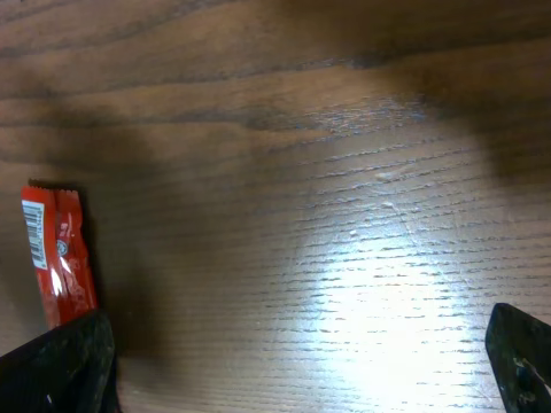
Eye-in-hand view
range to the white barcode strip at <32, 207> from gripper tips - 5.9 inches.
